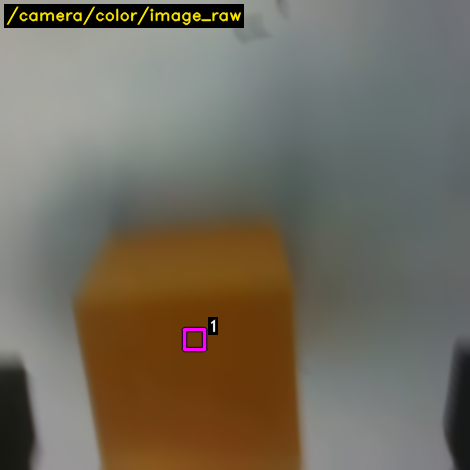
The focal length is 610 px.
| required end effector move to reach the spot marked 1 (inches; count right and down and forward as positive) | (-0.3, -0.3, 0.1) |
